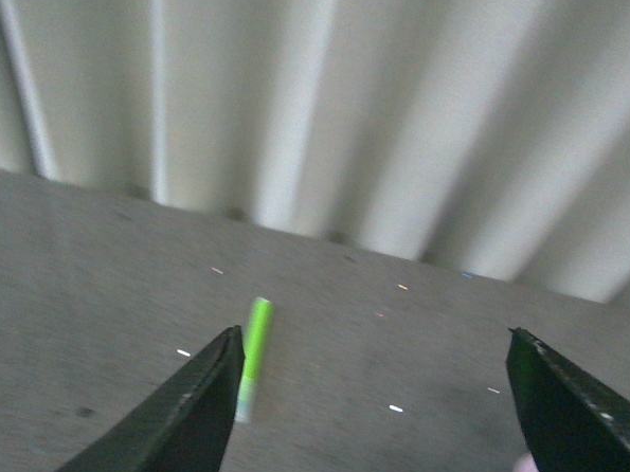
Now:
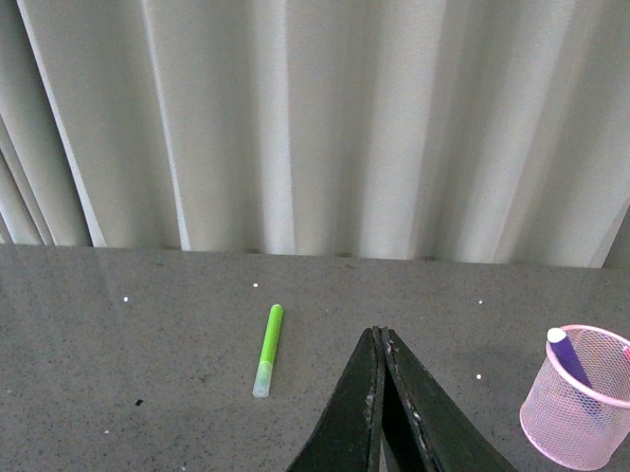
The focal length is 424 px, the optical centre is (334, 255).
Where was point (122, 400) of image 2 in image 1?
[64, 407]
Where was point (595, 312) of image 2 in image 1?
[595, 357]
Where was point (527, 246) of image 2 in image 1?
[535, 265]
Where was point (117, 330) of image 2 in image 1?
[64, 303]
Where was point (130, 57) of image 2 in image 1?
out of view
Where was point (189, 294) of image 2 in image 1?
[158, 266]
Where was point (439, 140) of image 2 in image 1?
[484, 139]
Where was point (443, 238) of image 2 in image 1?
[451, 241]
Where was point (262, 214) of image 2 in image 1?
[257, 178]
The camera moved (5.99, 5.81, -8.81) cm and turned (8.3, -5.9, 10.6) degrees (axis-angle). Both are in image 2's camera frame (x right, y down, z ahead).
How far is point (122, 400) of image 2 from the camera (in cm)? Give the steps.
In image 1: (64, 407)
Lens distortion: small
Corrected for the turn = (64, 407) rotated by (-8.3, 5.9, -10.6) degrees = (143, 515)
Disparity in y = 515 - 400 = 115 px
Pixels from centre = 515 - 255 = 260 px
Depth = (focal length · move down - pixels from centre · move ahead) / disparity = (424 · 5.81 - 260 · (-8.81)) / 115 = (2463.44 - (-2290.6)) / 115 = 4754.04 / 115 = 41.3 cm
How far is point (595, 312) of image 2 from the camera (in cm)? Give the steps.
In image 1: (595, 357)
Lens distortion: small
Corrected for the turn = (595, 357) rotated by (-8.3, 5.9, -10.6) degrees = (694, 374)
Disparity in x = 694 - 595 = 99 px
Pixels from centre = 694 - 334 = 360 px
Depth = (focal length · move right - pixels from centre · move ahead) / disparity = (424 · 5.99 - 360 · (-8.81)) / 99 = (2539.76 - (-3171.6)) / 99 = 5711.36 / 99 = 57.7 cm
